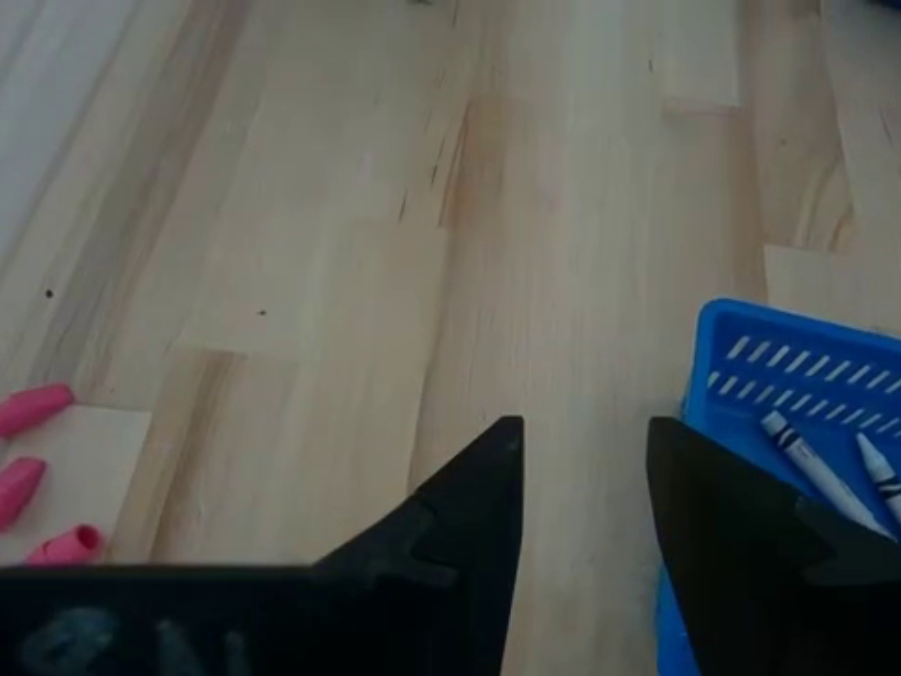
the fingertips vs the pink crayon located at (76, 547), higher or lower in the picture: higher
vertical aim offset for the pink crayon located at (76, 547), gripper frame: 7cm down
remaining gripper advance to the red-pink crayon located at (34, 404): 9cm
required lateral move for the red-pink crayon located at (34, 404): left
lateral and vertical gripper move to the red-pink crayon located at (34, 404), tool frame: 18cm left, then 3cm down
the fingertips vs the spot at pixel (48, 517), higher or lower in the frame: higher
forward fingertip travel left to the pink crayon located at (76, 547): 6cm
